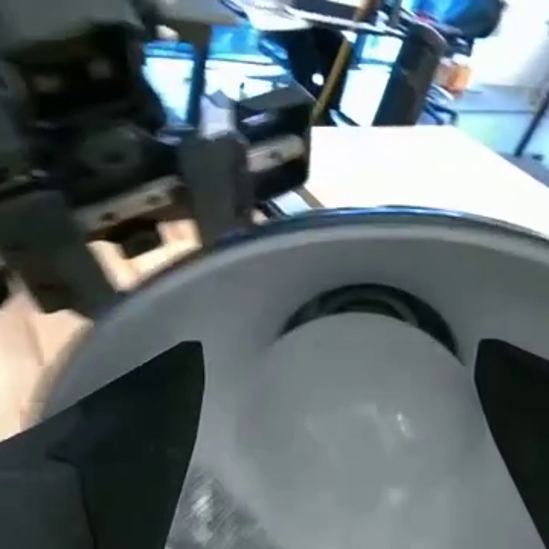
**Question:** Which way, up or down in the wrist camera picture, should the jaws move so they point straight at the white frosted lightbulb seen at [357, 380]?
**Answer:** Down

